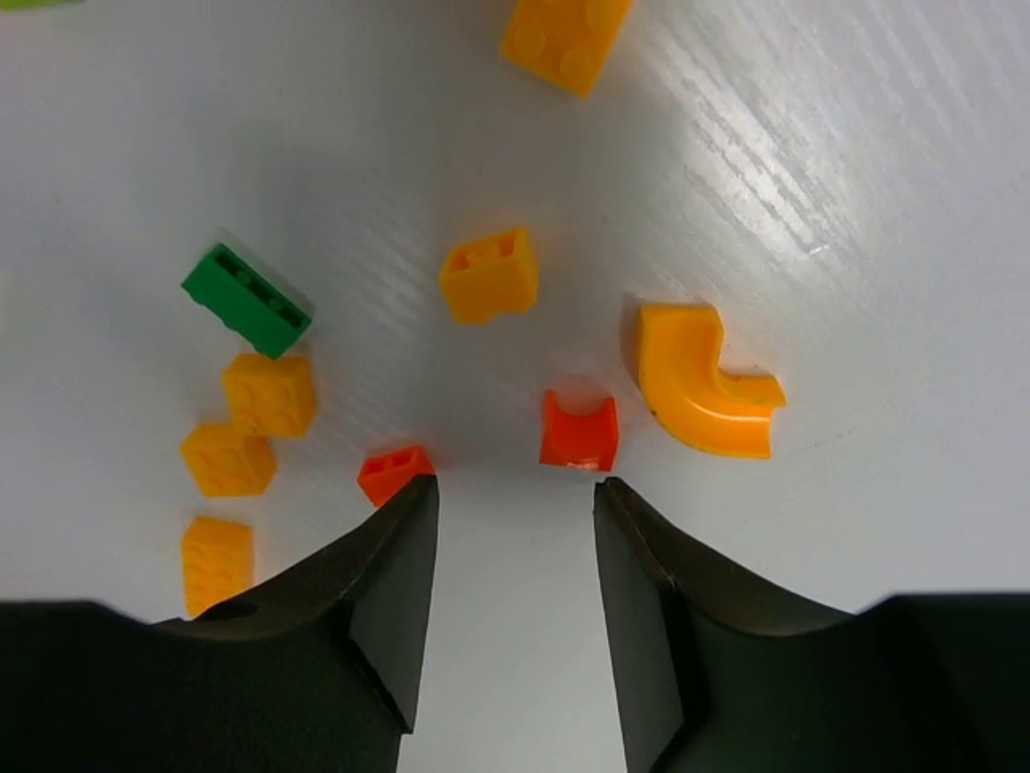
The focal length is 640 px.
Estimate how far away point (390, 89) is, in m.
0.11
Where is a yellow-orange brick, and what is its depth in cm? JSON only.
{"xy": [216, 546], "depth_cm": 17.0}
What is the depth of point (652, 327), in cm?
12.7
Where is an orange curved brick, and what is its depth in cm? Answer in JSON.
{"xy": [576, 442], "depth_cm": 13.6}
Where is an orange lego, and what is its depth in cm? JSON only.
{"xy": [491, 274], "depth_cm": 11.4}
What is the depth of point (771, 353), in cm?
13.4
